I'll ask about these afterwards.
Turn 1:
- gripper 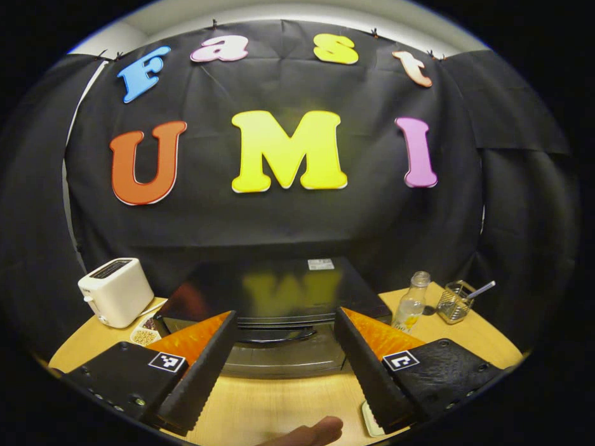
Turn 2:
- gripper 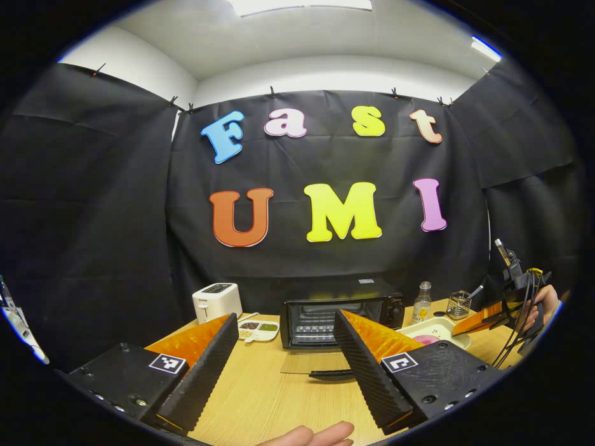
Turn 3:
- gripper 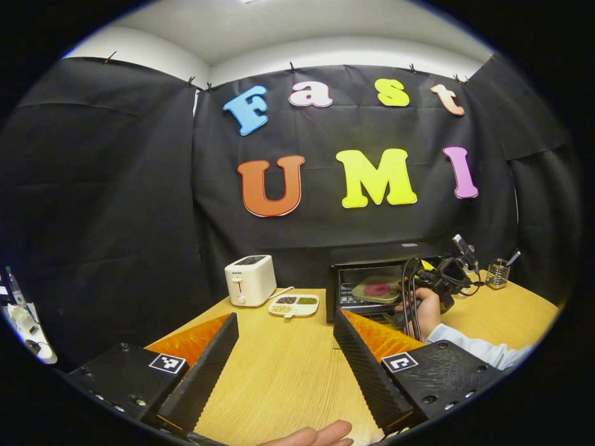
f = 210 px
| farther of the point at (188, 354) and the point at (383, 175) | The point at (383, 175) |
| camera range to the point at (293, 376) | 10.9 inches |
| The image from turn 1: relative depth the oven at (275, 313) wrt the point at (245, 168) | -12.0 inches |
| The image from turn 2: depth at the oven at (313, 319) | 24.6 inches |
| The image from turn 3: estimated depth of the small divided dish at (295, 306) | 22.5 inches |
